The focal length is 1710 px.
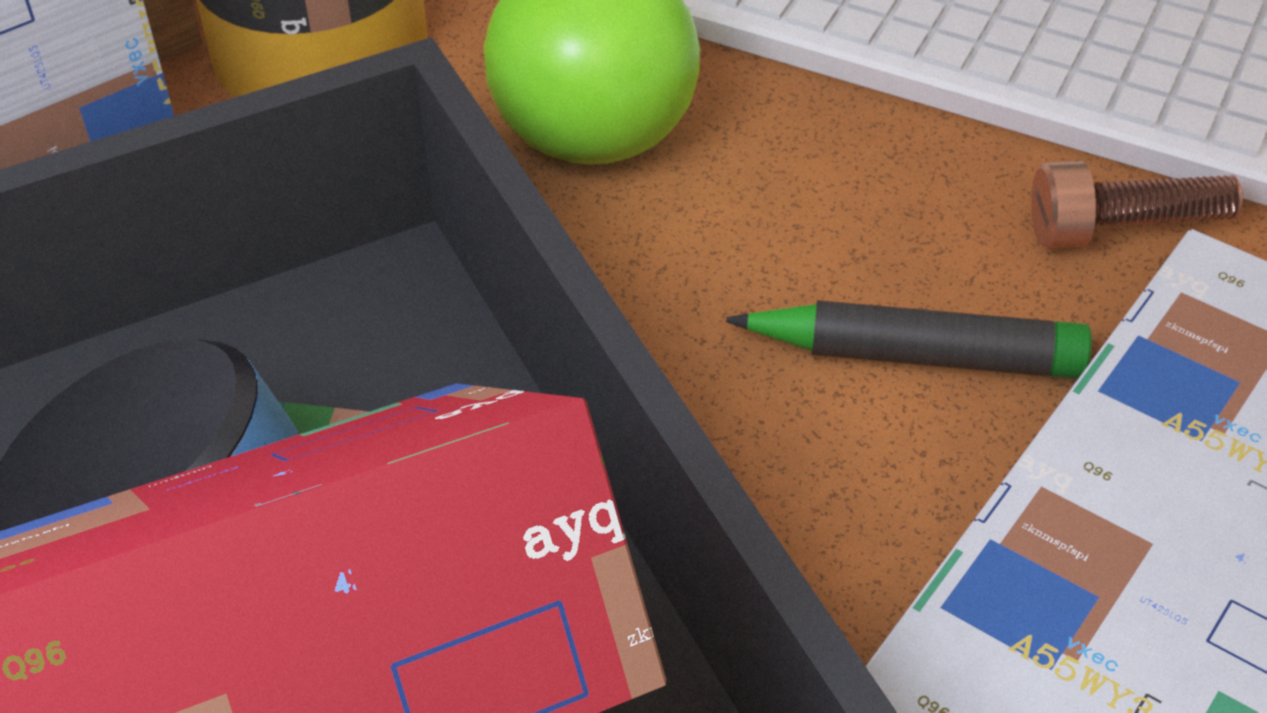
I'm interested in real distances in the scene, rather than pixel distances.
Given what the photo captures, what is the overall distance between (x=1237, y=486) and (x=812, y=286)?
0.161 metres

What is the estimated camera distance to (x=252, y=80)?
66.3cm

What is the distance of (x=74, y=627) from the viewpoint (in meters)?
0.325

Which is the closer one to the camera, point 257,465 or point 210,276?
point 257,465

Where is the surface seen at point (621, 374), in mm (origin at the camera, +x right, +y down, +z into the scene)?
(-3, 5, 479)

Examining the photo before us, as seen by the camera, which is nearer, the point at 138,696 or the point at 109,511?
the point at 138,696

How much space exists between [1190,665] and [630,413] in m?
0.172

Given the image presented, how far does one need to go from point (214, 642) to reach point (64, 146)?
0.301 metres

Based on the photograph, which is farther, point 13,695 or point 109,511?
point 109,511

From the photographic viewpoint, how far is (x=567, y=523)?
36.1 centimetres

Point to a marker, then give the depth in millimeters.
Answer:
(928, 337), 566 millimeters

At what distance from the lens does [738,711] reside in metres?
0.487

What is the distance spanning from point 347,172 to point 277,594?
0.277 meters

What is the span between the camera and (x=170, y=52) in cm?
69.4

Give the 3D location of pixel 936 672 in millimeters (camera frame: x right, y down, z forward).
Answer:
(85, 88, 478)

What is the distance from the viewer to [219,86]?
2.244 feet

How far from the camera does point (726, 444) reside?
55.8cm

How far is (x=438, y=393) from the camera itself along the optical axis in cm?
44.6
